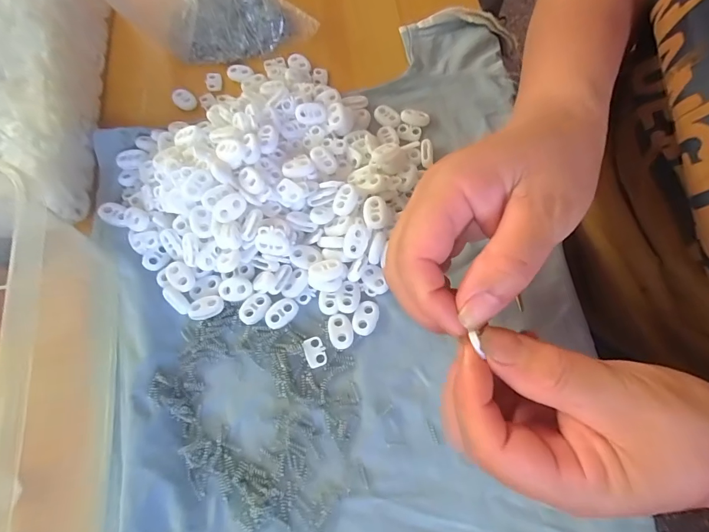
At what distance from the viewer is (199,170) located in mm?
252

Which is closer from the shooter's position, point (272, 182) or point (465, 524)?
point (465, 524)

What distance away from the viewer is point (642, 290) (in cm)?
24.5

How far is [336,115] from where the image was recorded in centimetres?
27.8

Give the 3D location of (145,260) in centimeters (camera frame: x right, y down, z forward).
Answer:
(-14.1, -0.4, 25.8)

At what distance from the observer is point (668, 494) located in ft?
0.454

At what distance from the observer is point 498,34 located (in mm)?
324

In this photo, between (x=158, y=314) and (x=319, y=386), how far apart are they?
11.6 cm

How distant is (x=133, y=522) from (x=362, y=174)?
24.0cm

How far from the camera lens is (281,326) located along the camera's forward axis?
0.789ft

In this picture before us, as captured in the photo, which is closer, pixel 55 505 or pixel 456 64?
pixel 55 505

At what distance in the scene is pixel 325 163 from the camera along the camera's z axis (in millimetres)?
265

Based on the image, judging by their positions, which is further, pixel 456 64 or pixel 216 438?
pixel 456 64

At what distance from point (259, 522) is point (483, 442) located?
0.455 ft

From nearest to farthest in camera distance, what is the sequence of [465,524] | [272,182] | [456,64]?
[465,524] → [272,182] → [456,64]

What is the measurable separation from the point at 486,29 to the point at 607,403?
1.014 feet

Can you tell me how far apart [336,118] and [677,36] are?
19.7cm

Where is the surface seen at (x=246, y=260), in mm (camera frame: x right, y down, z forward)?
(-71, -3, 251)

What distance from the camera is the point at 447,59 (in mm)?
314

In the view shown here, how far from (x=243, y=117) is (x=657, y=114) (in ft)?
0.856

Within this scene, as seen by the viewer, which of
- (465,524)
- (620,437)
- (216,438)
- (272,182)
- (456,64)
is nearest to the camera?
(620,437)

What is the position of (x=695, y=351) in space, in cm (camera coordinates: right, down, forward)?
(20.9, 5.2, 23.3)

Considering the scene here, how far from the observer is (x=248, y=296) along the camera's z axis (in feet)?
0.807
